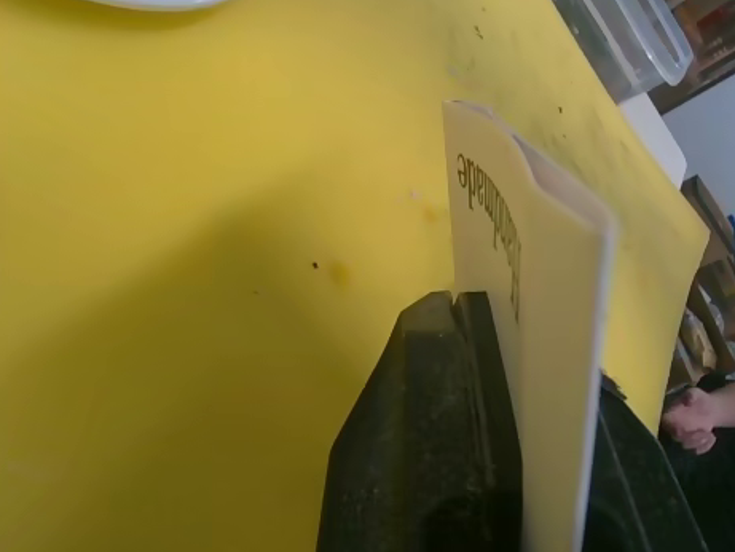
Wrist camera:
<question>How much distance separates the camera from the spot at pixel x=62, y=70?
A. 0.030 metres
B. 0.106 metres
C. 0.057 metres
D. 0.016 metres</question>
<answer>B.</answer>
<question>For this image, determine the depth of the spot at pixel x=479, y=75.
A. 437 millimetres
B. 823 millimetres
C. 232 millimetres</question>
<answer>C.</answer>
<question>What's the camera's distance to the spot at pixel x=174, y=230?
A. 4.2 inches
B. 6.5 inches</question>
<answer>A.</answer>
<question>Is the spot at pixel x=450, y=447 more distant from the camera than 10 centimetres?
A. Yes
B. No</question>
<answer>B.</answer>
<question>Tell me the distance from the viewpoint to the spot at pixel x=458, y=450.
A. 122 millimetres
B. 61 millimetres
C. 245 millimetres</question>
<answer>B.</answer>
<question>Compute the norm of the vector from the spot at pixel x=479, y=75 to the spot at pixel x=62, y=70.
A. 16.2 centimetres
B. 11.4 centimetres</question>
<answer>A.</answer>
